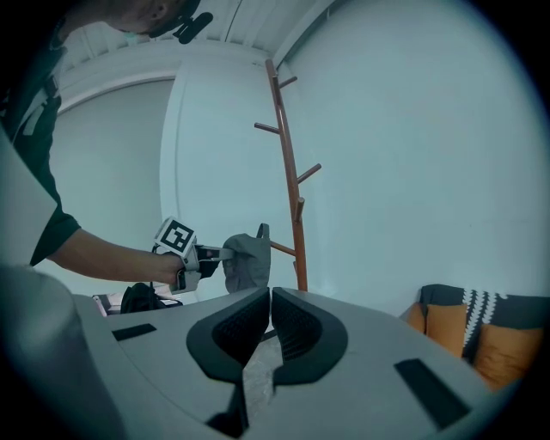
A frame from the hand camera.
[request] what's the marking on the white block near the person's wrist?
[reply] black and white square fiducial marker
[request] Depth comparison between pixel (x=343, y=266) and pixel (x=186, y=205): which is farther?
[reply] Pixel (x=343, y=266).
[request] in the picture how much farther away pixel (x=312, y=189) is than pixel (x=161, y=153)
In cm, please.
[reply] 35.2 cm.
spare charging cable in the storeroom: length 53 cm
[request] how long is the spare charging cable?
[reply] 53 cm
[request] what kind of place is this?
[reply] An indoor room with plain pale walls.
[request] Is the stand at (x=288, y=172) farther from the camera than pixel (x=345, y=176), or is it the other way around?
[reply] Pixel (x=345, y=176).
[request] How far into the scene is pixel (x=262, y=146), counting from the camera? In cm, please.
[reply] 79.7 cm.
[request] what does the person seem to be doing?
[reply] Looks like they're using a hand-held gripper to hang a grey cap on a wooden rack, or take it off.
